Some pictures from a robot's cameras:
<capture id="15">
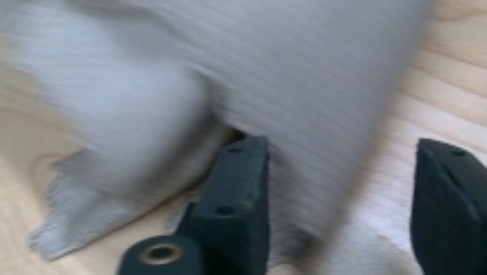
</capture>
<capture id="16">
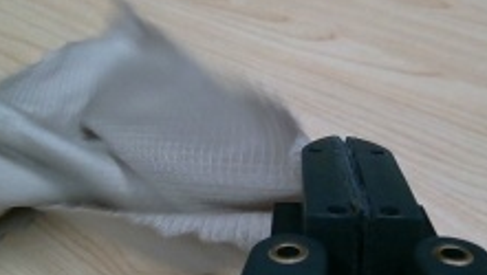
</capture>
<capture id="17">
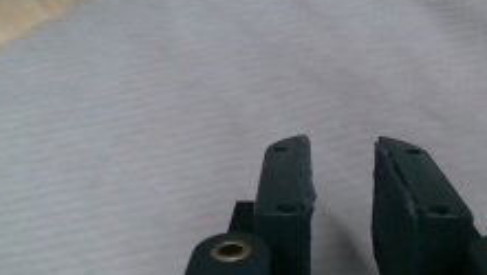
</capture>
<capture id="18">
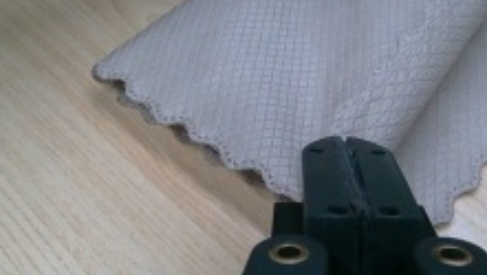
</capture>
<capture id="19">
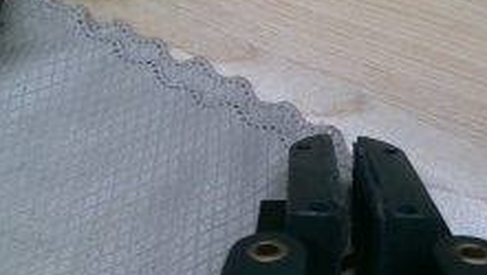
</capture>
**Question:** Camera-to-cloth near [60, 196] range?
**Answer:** 4.8 inches.

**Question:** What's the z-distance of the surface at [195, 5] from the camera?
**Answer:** 5.7 inches.

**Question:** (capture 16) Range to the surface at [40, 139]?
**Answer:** 7.3 inches.

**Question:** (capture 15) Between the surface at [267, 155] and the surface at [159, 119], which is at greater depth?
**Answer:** The surface at [159, 119].

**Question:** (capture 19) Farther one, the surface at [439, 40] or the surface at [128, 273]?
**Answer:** The surface at [439, 40].

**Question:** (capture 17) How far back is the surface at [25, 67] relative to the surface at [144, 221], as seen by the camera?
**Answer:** 1.4 inches.

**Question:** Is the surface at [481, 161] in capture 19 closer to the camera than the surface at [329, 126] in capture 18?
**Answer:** Yes.

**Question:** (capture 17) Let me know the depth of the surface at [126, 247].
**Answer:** 5.1 inches.

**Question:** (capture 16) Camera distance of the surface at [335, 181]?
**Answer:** 3.4 inches.

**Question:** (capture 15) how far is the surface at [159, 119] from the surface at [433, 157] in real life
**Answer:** 2.6 inches.

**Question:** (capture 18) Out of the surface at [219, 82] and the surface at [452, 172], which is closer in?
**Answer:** The surface at [452, 172].

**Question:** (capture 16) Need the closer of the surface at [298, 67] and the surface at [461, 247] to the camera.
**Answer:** The surface at [461, 247].

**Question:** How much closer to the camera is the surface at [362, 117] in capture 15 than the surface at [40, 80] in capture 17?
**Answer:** 2.5 inches.

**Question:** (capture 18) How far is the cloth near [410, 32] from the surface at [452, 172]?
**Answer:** 2.3 inches.

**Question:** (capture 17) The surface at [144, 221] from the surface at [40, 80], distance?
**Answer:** 2.6 inches.

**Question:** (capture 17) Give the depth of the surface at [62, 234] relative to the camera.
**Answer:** 5.3 inches.

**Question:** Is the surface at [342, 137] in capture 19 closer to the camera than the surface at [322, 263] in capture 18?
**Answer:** No.

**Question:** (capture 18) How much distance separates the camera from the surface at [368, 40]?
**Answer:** 6.1 inches.

